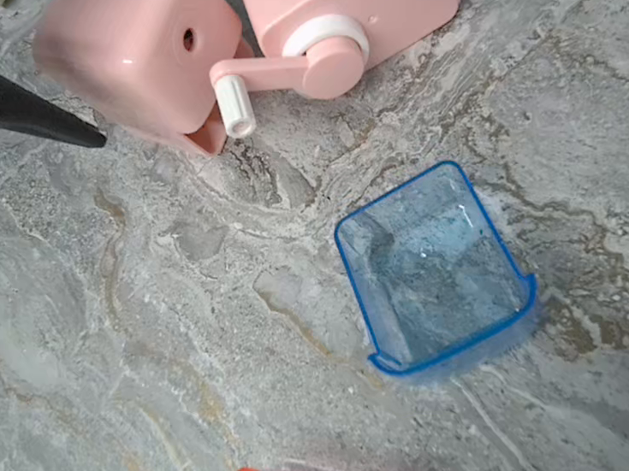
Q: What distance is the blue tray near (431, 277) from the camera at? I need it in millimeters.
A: 215 millimeters.
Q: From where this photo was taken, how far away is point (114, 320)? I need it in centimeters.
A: 26.9 centimeters.
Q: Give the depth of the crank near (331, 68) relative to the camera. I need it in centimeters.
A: 22.2 centimeters.
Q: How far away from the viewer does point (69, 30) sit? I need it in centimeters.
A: 22.0 centimeters.
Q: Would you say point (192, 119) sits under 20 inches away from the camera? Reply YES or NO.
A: YES.
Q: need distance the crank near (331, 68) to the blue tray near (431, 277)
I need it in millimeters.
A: 84 millimeters.
